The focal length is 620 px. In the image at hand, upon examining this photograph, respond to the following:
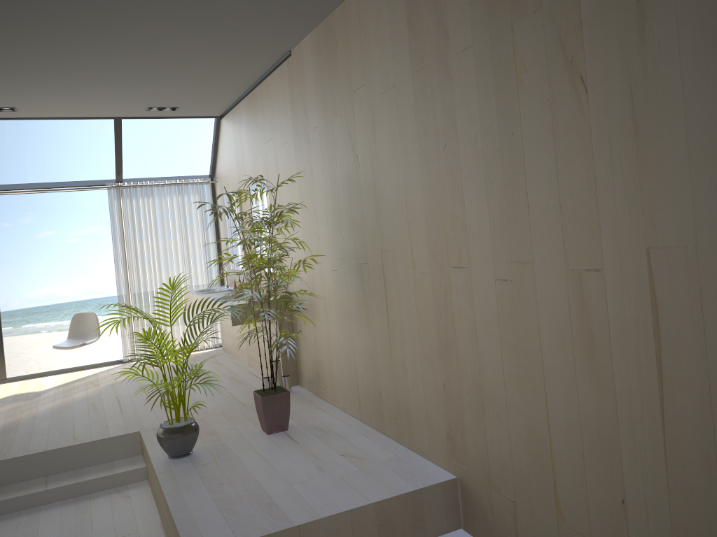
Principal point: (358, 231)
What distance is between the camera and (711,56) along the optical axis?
1758 mm

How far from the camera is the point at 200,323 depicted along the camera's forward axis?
7.52m

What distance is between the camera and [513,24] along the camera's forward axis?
2.50 meters

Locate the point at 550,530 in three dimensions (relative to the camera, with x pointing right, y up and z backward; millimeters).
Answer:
(794, -1236, -2559)

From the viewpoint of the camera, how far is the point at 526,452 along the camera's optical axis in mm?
2661

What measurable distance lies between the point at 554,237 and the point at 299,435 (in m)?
2.41

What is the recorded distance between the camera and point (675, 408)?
6.46 feet

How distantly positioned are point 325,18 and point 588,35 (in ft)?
7.88

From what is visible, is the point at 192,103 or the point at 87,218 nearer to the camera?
the point at 192,103

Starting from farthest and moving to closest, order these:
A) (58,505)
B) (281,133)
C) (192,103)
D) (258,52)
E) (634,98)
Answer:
(192,103), (281,133), (258,52), (58,505), (634,98)

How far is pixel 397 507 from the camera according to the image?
3022 millimetres

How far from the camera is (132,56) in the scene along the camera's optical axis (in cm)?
463

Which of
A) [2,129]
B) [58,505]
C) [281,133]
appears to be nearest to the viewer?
[58,505]

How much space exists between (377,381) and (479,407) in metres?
1.11

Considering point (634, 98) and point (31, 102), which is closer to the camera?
point (634, 98)

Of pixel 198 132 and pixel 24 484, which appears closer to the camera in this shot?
pixel 24 484

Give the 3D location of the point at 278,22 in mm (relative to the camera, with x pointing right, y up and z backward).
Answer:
(-542, 1413, -4192)

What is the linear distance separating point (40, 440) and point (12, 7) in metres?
2.97

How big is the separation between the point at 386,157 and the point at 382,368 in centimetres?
131

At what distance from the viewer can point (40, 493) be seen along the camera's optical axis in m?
3.96

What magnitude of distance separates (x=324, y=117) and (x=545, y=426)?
263 cm

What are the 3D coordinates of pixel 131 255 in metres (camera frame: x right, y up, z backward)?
(-2.64, -0.28, -7.22)

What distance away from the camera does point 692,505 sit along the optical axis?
6.37ft
